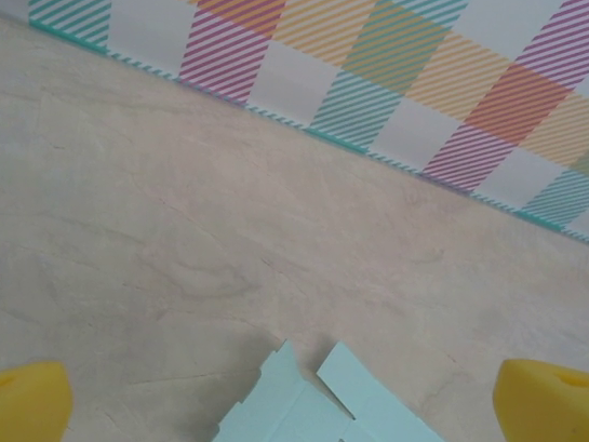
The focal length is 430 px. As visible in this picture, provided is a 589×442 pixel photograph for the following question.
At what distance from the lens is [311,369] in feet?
1.054

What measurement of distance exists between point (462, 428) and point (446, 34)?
393 mm

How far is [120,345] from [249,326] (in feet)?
0.307

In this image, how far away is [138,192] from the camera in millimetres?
360

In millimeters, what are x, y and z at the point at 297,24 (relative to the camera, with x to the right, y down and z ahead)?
(3, -215, 464)

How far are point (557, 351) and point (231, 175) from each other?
38.9 cm

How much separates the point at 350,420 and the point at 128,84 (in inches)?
15.36

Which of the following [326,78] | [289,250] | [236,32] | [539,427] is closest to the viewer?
[539,427]

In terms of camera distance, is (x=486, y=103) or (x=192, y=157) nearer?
(x=192, y=157)

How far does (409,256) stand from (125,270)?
0.941 feet

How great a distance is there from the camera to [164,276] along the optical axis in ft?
1.049

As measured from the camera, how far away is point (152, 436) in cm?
24.8

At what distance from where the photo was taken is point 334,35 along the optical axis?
0.472m

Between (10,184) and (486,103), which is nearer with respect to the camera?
(10,184)

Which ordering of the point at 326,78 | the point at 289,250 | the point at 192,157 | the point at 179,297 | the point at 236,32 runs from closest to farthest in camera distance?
1. the point at 179,297
2. the point at 289,250
3. the point at 192,157
4. the point at 236,32
5. the point at 326,78

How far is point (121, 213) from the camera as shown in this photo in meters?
0.340

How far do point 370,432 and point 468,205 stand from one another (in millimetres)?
365

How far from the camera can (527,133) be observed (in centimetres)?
55.4

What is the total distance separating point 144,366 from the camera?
271 millimetres

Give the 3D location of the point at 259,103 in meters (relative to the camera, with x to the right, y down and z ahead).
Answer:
(-0.044, -0.148, 0.532)

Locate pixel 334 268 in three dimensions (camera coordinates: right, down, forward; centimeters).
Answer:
(3.7, 4.5, 39.9)

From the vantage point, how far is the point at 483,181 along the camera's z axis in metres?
0.611

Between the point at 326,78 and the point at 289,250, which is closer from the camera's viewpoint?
the point at 289,250
